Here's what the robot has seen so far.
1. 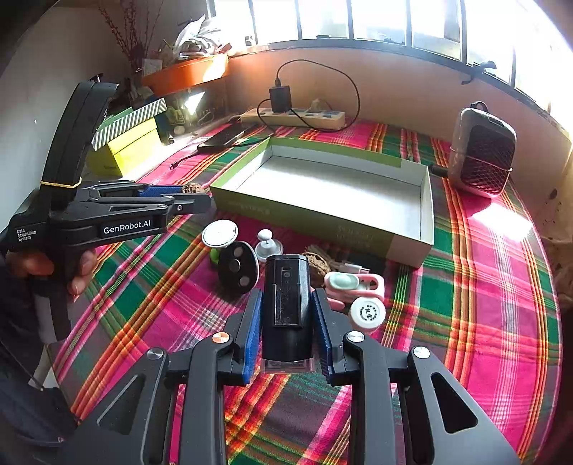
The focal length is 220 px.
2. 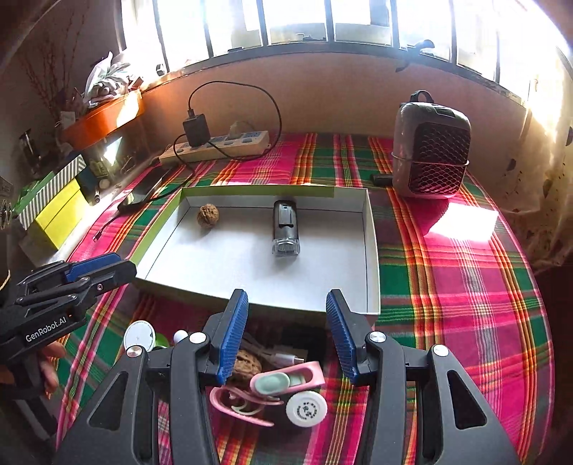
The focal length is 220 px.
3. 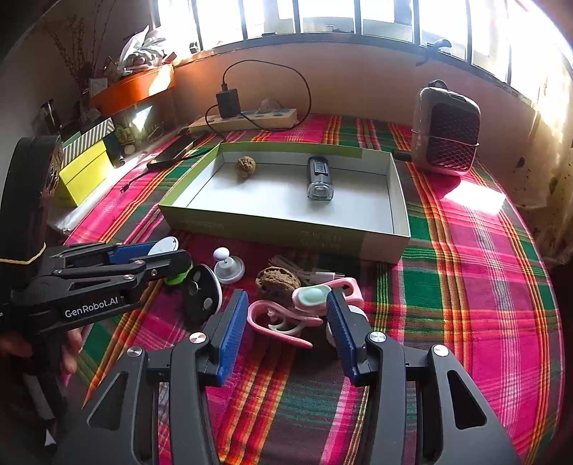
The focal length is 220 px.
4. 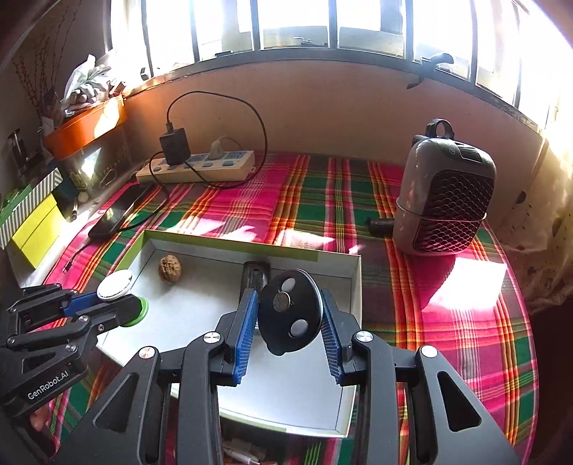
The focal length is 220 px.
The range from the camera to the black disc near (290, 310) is 10.5 centimeters.
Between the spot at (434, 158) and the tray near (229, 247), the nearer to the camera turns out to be the spot at (434, 158).
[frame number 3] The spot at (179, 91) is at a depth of 49.8 centimeters.
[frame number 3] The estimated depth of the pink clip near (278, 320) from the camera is 14.1 centimeters.
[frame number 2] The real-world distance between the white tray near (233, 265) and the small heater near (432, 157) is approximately 26.1 centimeters.
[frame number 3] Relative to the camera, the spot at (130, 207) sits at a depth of 27.6 centimeters.
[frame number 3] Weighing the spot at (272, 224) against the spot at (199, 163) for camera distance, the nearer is the spot at (272, 224).
